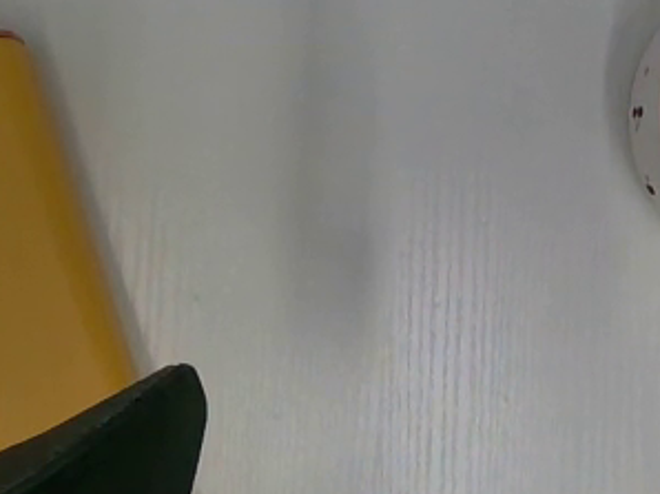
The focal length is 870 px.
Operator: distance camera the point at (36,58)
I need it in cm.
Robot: About 32cm
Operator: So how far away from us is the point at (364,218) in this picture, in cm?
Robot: About 33cm
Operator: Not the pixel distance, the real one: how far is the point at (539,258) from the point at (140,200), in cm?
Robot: About 15cm
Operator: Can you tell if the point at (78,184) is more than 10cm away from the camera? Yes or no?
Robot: Yes
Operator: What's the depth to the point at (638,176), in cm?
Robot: About 33cm
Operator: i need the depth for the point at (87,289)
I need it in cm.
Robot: About 30cm
